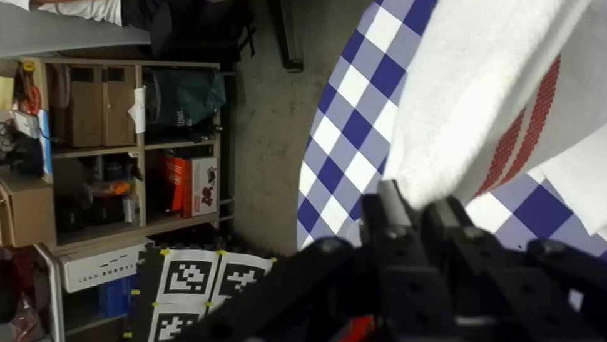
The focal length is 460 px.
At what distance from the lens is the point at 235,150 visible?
230.7cm

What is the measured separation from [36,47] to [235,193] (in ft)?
3.616

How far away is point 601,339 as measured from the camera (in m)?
0.080

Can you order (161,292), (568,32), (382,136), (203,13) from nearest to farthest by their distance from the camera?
(568,32)
(382,136)
(203,13)
(161,292)

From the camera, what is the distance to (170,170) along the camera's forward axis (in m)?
2.197

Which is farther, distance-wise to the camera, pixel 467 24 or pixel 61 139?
pixel 61 139

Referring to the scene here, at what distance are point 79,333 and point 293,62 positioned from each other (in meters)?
1.530

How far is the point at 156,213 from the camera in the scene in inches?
87.71

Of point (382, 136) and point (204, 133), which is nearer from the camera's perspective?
point (382, 136)

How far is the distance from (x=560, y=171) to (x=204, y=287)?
1.656 metres

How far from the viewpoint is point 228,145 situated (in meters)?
2.337

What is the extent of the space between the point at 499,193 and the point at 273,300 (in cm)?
45.0

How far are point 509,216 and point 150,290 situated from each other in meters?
1.642

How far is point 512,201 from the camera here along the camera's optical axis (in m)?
0.482

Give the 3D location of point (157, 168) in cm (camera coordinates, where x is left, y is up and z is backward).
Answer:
(69.1, 1.1, -220.9)

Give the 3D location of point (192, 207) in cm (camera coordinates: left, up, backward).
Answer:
(52.6, -17.3, -221.0)

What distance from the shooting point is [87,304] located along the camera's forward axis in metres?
2.060

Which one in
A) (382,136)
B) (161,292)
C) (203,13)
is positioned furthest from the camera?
(161,292)

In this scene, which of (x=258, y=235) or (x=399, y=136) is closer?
(x=399, y=136)

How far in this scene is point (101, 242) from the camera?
1.917 m

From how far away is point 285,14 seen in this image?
185.5 cm

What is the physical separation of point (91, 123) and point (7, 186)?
0.379m

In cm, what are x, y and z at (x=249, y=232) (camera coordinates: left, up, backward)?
(26.5, -30.4, -228.7)
